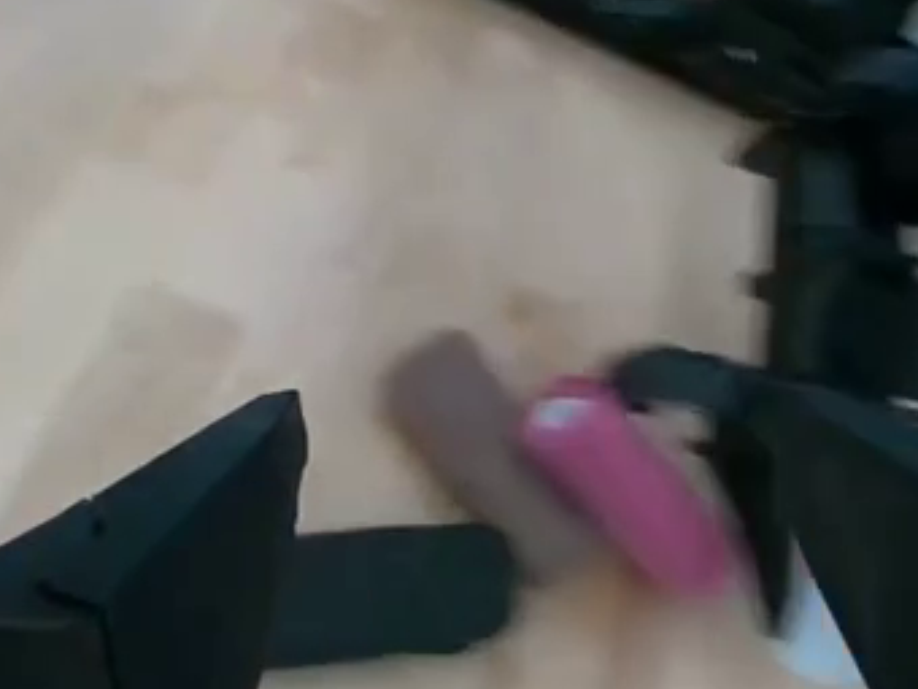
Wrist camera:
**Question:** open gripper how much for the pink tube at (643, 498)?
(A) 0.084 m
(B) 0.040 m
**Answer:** (B) 0.040 m

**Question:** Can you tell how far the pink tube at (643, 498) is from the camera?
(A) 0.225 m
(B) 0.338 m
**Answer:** (B) 0.338 m

